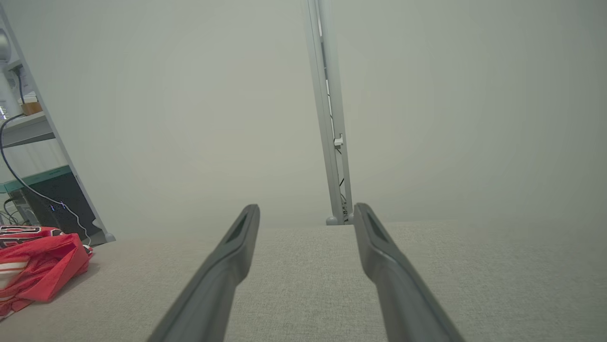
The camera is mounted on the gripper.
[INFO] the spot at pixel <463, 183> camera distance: 63.7 centimetres
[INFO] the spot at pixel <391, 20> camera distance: 53.8 centimetres
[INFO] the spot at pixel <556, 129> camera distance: 54.4 centimetres
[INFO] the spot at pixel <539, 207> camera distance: 61.6 centimetres
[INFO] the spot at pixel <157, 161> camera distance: 78.0 centimetres
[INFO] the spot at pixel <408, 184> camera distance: 67.2 centimetres
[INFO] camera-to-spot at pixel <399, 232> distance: 39.3 centimetres
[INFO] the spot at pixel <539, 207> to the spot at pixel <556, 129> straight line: 21.0 centimetres
